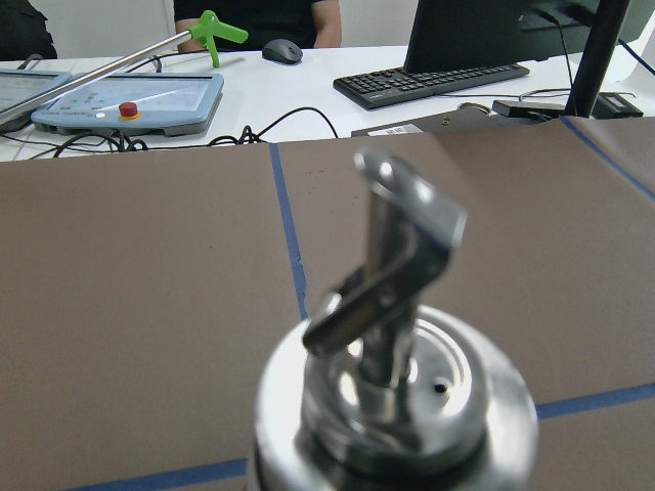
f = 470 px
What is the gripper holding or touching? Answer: No gripper fingers can be seen, so the photo doesn't show whether it is holding or touching anything.
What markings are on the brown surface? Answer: It is marked with straight blue lines that look like tape.
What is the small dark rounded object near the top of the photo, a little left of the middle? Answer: It is a computer mouse.
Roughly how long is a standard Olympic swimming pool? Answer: An Olympic swimming pool is 50 metres long.
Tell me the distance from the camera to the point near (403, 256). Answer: 0.142 metres.
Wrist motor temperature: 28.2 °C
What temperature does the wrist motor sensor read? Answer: 28.2 °C
